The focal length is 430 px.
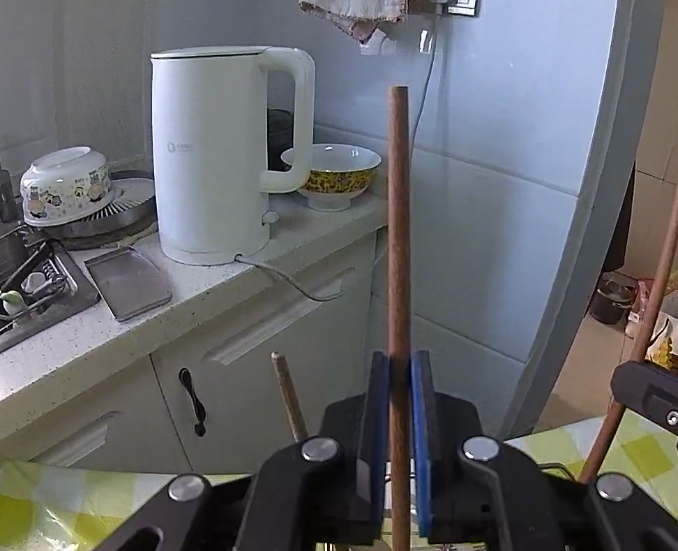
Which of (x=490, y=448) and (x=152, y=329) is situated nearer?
(x=490, y=448)

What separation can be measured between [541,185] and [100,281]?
59.4 centimetres

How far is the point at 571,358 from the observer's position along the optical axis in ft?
5.270

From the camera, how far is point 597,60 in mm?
429

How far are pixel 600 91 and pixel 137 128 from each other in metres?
0.791

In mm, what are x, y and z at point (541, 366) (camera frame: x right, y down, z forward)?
(445, 207, 868)

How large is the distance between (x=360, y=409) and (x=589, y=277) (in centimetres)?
80.8

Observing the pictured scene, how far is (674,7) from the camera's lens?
1322mm

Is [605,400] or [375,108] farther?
[605,400]

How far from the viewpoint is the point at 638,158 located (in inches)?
70.12

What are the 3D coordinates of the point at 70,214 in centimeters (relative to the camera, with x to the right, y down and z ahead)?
(-36.8, -7.8, 49.9)

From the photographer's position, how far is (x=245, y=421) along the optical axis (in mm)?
654

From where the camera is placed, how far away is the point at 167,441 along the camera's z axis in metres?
0.532

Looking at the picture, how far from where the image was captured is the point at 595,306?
6.016ft

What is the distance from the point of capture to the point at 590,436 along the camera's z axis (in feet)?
1.333

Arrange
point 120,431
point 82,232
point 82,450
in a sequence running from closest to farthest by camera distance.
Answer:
point 82,450
point 120,431
point 82,232

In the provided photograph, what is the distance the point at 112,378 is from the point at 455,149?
1.844ft
